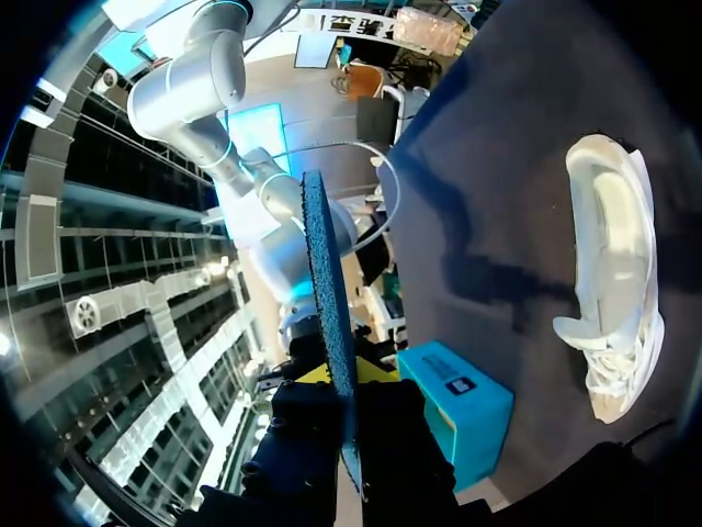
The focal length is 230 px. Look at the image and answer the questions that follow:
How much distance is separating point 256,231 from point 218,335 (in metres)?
4.579

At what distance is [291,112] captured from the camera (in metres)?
1.681

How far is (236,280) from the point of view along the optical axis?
257.75 inches

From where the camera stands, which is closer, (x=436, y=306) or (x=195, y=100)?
(x=195, y=100)

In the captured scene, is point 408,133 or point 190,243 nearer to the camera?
point 408,133

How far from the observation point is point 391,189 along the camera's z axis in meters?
0.818

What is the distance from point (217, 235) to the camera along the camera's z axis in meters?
6.274

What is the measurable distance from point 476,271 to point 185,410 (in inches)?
209.86

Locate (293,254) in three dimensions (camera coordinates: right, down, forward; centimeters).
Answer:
(-8.3, -2.2, 33.6)

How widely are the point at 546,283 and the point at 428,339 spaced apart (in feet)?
1.790

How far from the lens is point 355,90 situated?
131.5 cm

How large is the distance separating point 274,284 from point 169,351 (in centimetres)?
465.4

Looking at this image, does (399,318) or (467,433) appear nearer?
(467,433)

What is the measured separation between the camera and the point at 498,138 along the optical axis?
10.58 inches

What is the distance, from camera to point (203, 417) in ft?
11.239

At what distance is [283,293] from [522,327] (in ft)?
1.329

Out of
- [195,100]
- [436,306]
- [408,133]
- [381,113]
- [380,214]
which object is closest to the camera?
[195,100]

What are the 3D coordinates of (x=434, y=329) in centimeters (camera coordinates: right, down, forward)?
(26.9, 19.1, 67.9)

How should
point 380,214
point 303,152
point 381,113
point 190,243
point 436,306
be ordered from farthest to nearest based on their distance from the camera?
point 190,243, point 303,152, point 380,214, point 381,113, point 436,306

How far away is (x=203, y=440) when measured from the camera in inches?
128.32

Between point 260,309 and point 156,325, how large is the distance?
2.811 meters

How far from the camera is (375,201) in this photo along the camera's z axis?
1744 millimetres

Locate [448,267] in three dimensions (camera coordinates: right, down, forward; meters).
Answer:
(0.247, -0.004, 0.545)
